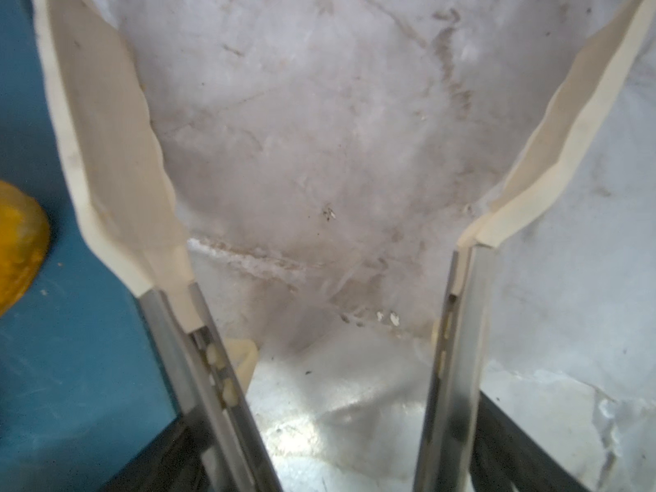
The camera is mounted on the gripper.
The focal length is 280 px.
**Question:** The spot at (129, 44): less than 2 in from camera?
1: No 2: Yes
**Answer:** 1

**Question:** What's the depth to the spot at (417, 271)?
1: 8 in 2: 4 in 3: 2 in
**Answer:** 2

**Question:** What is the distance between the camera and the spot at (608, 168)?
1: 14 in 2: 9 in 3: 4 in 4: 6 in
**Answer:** 3

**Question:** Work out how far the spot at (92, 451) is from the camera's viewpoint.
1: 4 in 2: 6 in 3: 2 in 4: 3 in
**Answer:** 1

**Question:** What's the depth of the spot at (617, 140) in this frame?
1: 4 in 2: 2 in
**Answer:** 1

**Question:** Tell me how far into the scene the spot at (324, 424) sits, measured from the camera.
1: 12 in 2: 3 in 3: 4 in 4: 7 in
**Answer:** 3

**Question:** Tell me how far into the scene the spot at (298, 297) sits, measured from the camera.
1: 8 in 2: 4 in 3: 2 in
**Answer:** 2

